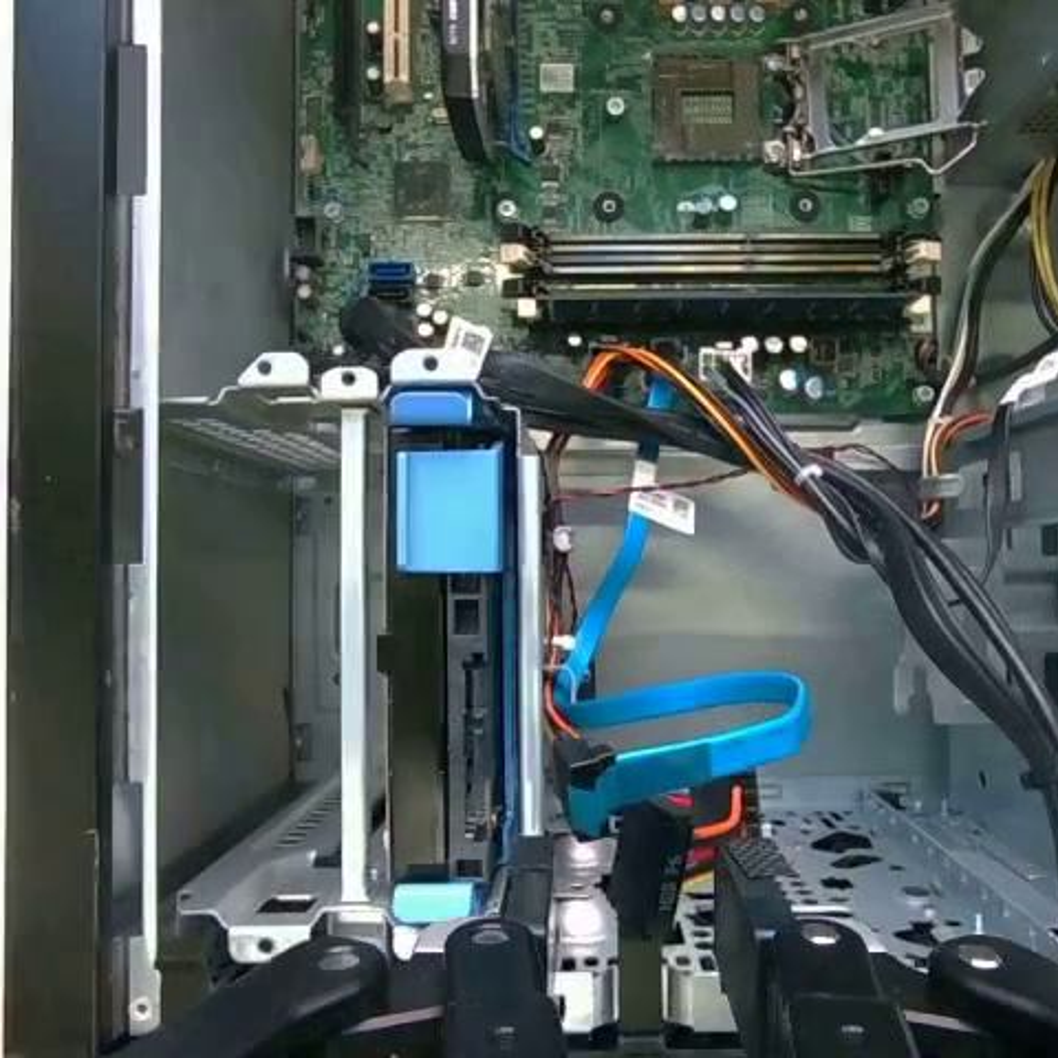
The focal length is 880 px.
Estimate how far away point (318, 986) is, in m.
0.100
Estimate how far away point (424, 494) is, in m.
0.189
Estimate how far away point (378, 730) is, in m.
0.194
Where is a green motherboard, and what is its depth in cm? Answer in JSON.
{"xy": [640, 104], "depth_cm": 33.5}
